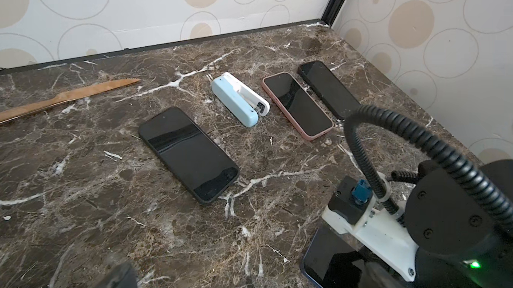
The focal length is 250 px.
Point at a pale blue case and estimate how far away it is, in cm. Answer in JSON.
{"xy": [231, 99], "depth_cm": 42.4}
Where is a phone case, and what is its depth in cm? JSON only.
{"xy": [307, 137], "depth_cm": 44.0}
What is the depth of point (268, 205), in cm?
35.4
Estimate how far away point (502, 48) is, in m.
0.512
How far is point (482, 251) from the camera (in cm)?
13.7
